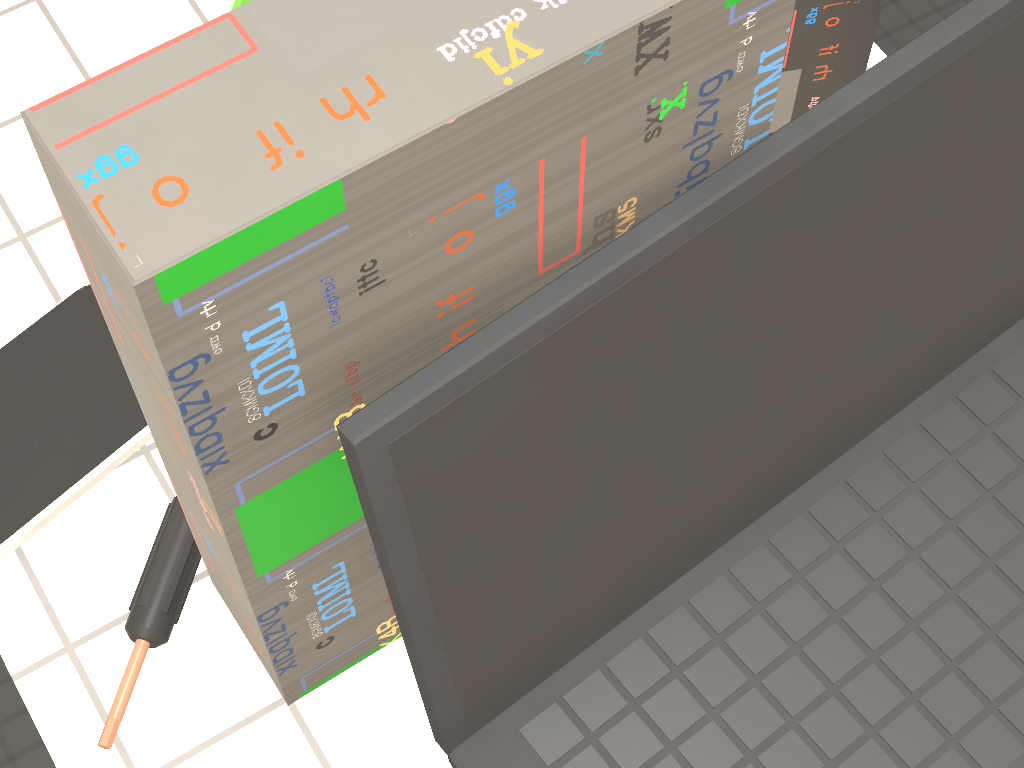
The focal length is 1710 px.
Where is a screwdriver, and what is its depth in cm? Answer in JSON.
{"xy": [155, 604], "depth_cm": 59.8}
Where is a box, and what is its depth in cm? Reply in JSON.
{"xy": [364, 237], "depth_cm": 39.7}
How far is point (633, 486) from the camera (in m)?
0.536
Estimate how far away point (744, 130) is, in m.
0.465
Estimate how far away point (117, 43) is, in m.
0.744
